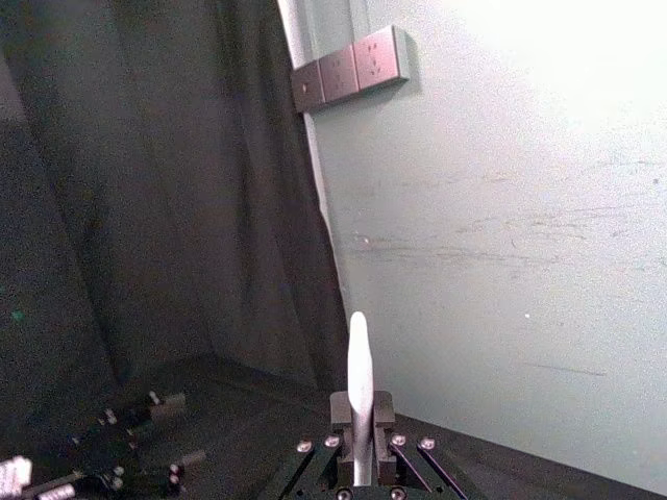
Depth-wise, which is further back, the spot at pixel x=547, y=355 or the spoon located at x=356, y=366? The spot at pixel x=547, y=355
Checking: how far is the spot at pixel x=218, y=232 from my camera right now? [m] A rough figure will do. Approximately 0.88m
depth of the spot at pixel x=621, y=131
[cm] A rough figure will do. Approximately 57cm
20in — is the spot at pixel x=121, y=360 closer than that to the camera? No
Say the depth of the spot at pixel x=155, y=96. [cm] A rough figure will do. Approximately 78cm
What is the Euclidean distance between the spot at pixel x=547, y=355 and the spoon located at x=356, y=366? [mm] Approximately 676mm
